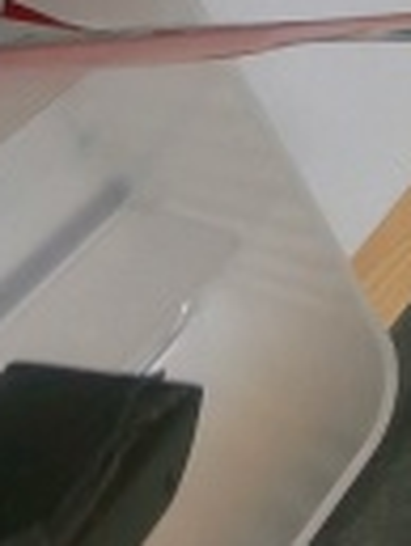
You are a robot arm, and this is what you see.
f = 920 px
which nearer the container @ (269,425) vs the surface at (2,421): the surface at (2,421)
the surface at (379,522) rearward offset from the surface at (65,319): 47.6 inches
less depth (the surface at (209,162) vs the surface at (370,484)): the surface at (209,162)
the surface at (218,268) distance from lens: 11.3 inches
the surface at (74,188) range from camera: 12.5 inches
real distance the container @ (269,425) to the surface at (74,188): 3.9 inches
